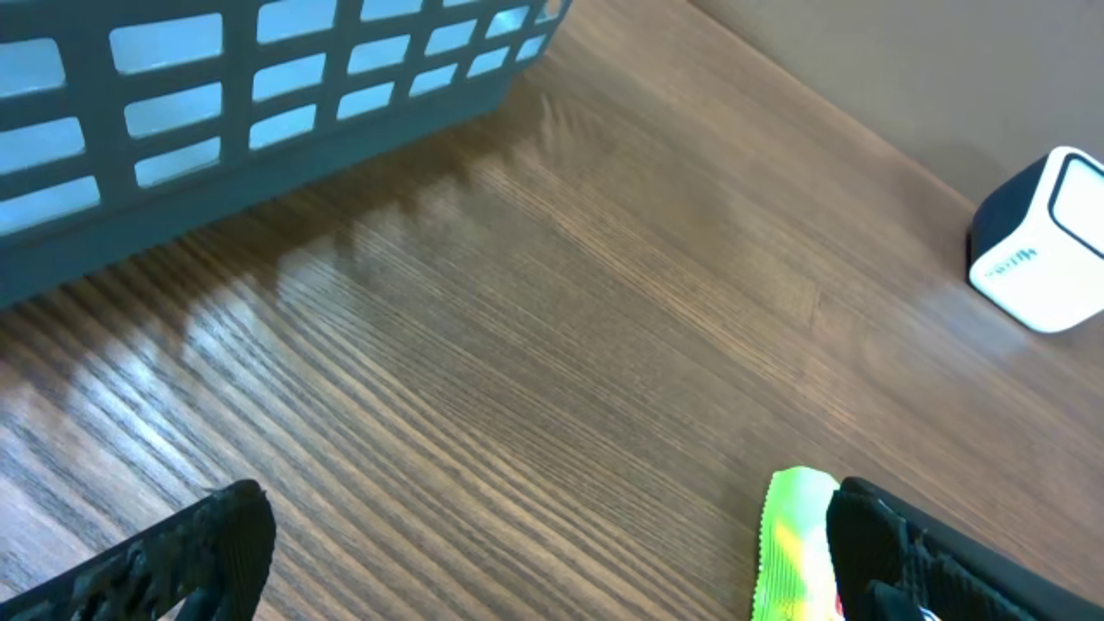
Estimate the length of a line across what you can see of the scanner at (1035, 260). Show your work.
Physical span ≈ 13.6 cm
Edges: (1035, 163), (1035, 330)
Apparent span = 330 − 163 = 167 px
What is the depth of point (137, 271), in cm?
20.5
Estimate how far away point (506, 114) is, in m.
0.339
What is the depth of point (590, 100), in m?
0.382
